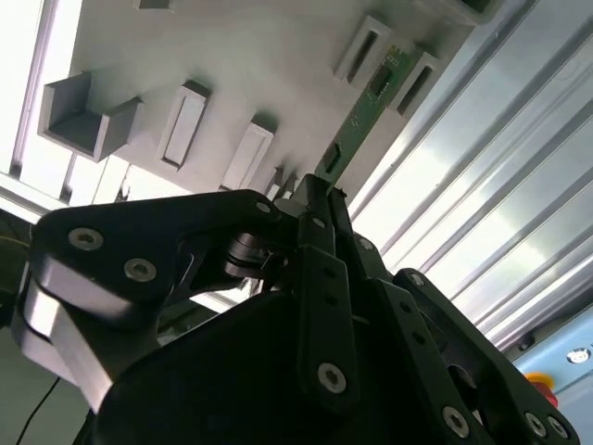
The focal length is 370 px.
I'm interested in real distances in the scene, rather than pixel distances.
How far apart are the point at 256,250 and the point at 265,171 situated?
0.153m

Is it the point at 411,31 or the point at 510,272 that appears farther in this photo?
the point at 510,272

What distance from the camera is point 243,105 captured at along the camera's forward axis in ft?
0.772

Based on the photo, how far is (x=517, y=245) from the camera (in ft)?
0.935

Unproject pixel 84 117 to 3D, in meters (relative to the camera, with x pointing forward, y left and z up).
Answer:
(0.240, 0.139, 0.068)

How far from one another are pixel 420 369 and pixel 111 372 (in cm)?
5.8

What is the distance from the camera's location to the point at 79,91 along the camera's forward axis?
0.229 meters

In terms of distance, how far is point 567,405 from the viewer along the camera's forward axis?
33.2cm

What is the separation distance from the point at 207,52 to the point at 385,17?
10.6cm

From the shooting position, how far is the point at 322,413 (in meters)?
0.059

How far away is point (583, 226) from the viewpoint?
0.273 metres

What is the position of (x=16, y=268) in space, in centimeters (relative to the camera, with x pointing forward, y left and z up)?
(141.9, 109.1, -19.0)

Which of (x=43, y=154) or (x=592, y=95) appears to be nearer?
(x=592, y=95)

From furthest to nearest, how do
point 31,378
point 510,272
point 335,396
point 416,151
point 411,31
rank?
point 31,378, point 510,272, point 416,151, point 411,31, point 335,396

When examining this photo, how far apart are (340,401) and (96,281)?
48 millimetres

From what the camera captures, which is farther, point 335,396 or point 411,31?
point 411,31

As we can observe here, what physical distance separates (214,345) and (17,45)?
272 mm

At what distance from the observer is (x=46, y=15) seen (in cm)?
22.5

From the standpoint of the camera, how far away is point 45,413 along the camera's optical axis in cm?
137.8

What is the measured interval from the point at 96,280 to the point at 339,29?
19.7 cm

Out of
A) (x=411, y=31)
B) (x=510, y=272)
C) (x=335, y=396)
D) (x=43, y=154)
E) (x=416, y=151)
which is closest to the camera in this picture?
(x=335, y=396)

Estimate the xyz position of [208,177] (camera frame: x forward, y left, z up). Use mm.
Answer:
(263, 62, 30)

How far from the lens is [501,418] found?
0.084 m
